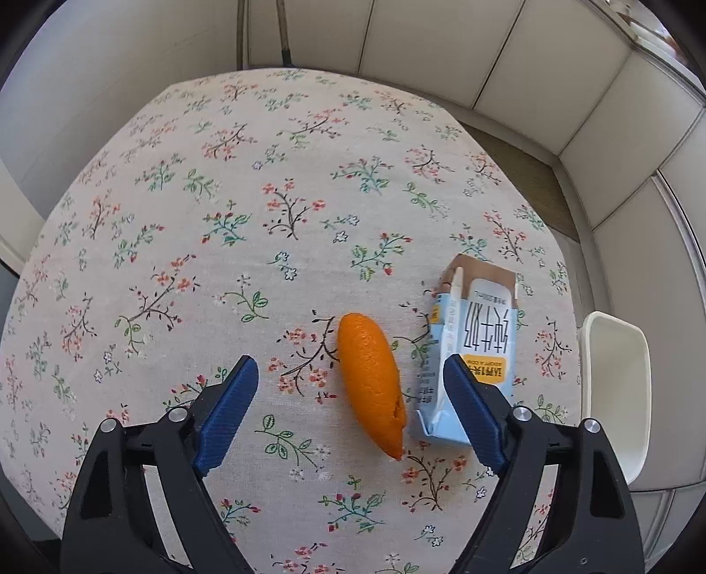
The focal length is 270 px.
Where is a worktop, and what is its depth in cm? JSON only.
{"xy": [264, 185], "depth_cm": 20.7}
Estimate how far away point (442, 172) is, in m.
0.251
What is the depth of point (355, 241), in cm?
19.8
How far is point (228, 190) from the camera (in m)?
0.200
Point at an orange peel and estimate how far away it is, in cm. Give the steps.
Location: (370, 379)
Endpoints: (345, 392), (400, 381)
Size in the image = sqrt((400 - 345)**2 + (392 - 381)**2) = 56 px
Actual size ~ 3.0 cm
Depth = focal length * actual size / size in the image = 270 * 3.0 / 56 = 14.5 cm
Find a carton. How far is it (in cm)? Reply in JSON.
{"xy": [481, 335], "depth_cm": 15.6}
